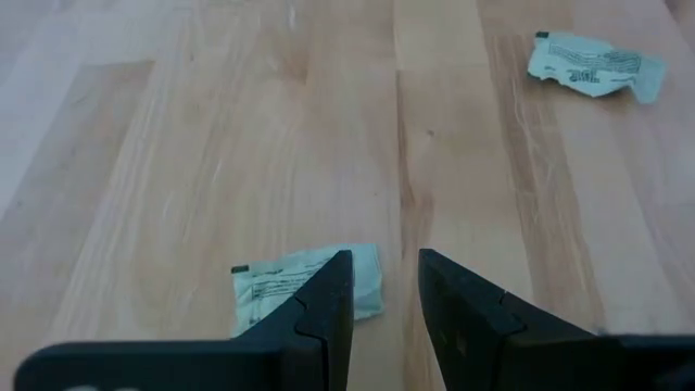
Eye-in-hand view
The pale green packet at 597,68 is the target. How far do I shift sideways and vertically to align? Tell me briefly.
About 106 mm to the right and 57 mm up.
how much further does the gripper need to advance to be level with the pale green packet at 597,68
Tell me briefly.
Around 79 mm to go.
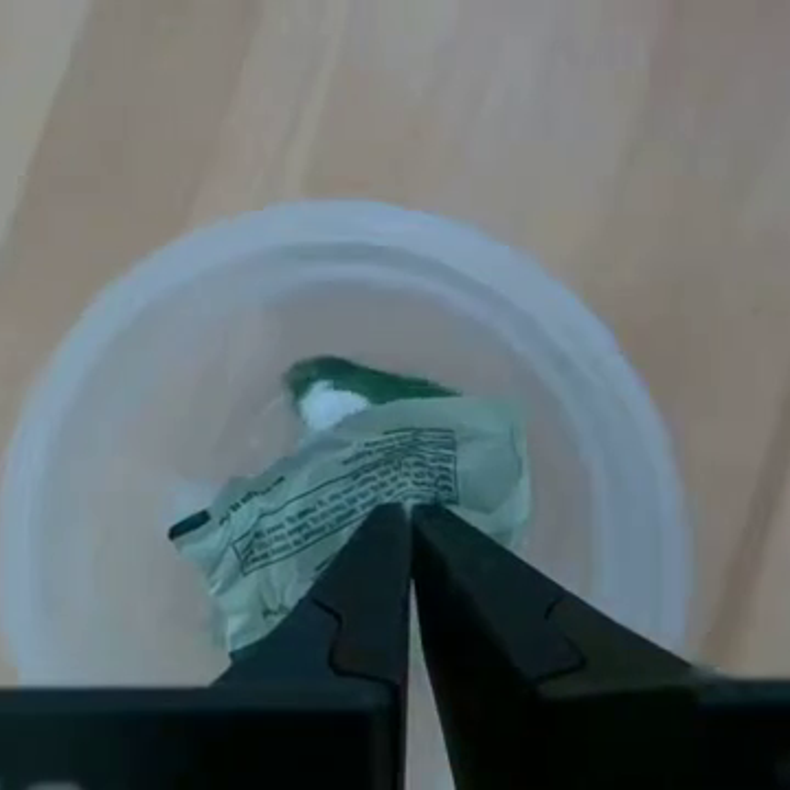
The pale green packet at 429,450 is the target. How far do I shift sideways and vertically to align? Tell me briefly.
About 4 mm to the right and 8 mm up.
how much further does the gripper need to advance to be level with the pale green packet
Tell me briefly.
Around 10 mm to go.
